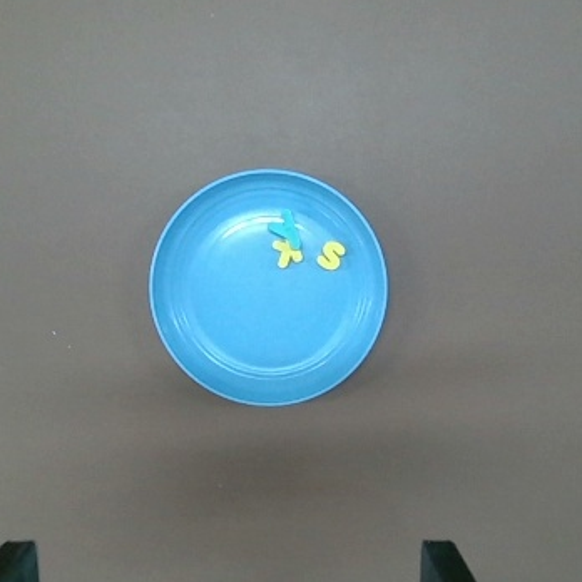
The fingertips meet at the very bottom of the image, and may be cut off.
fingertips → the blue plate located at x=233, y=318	398 millimeters
